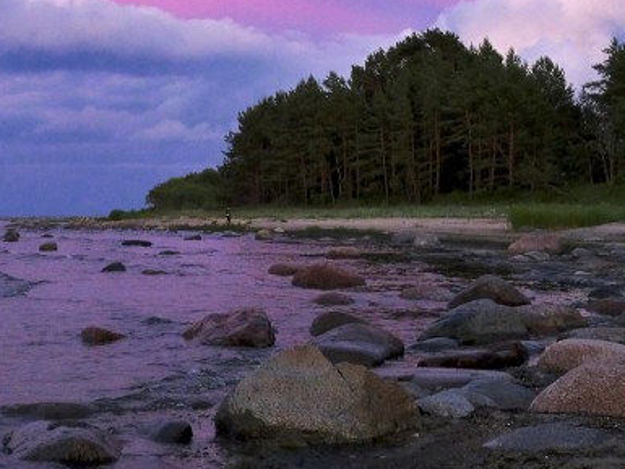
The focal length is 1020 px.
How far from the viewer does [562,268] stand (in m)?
27.0

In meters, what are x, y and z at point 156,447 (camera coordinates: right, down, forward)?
(-1.30, 1.77, 8.45)

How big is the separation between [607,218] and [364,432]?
40.5 meters

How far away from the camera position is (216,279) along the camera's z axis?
25703mm

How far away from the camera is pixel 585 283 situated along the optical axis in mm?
22681

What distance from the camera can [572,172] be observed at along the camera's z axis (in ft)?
249

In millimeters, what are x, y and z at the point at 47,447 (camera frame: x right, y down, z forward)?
(-2094, 1686, 7946)

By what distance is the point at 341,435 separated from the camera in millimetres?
8475

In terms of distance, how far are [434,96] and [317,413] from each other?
223ft

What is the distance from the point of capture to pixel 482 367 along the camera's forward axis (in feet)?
38.7

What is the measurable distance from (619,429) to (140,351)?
7.38m

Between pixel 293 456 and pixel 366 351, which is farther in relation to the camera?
pixel 366 351

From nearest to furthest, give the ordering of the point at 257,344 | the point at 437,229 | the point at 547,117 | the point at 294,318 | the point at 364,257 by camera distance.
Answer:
the point at 257,344 → the point at 294,318 → the point at 364,257 → the point at 437,229 → the point at 547,117

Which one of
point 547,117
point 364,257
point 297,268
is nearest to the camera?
point 297,268

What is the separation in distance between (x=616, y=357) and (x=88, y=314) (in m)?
10.8

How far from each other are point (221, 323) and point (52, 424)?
240 inches

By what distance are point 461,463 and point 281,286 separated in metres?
16.2

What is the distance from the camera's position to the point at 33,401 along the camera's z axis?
10151 millimetres

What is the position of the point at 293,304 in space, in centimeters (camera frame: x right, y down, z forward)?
(-40, 133, 1961)

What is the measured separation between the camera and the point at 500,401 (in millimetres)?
9462

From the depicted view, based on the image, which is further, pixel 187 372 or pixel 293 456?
pixel 187 372

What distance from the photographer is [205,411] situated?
9874 millimetres
